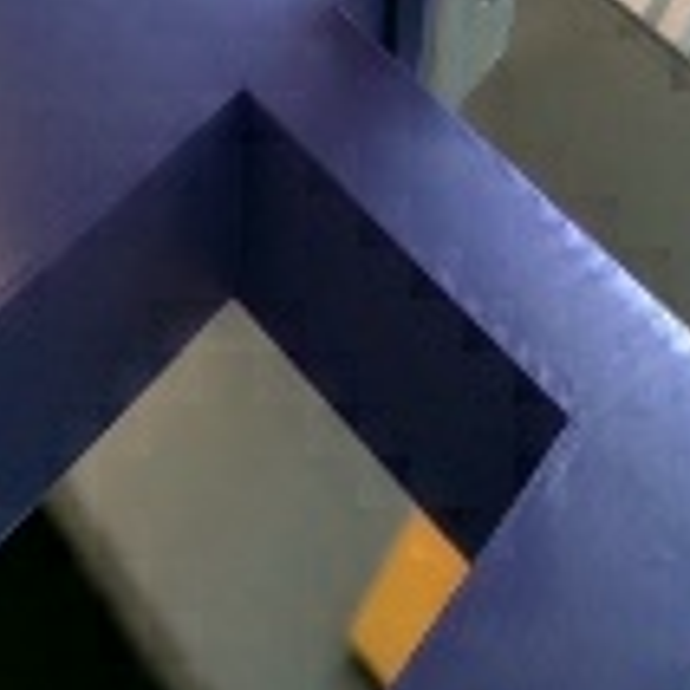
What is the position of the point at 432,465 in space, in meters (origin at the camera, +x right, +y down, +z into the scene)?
(0.013, 0.014, 0.161)

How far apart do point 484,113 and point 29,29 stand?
0.44 metres

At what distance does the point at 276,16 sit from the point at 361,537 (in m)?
0.17

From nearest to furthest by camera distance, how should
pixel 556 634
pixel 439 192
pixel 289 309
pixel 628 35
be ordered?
1. pixel 556 634
2. pixel 439 192
3. pixel 289 309
4. pixel 628 35

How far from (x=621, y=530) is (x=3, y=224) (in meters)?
0.09

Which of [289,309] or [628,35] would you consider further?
[628,35]

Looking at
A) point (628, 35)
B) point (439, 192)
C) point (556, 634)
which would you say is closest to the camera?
point (556, 634)

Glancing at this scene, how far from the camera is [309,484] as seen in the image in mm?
313

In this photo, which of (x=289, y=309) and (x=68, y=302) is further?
(x=289, y=309)

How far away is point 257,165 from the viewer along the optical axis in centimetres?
15.8

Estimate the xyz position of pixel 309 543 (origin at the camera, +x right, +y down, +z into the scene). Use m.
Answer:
(-0.010, 0.041, 0.291)

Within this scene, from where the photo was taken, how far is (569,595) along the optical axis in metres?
0.13

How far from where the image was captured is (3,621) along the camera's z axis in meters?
0.15

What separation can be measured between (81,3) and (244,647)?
0.416ft

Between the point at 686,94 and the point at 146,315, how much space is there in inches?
17.18

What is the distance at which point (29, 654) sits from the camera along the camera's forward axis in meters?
0.14

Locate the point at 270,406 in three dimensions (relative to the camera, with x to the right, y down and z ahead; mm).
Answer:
(-25, 15, 333)

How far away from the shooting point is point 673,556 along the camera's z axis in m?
0.13

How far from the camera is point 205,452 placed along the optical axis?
288 mm

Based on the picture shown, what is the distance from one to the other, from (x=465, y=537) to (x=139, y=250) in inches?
2.38

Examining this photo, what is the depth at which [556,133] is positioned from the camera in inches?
21.77

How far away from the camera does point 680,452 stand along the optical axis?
0.14 meters
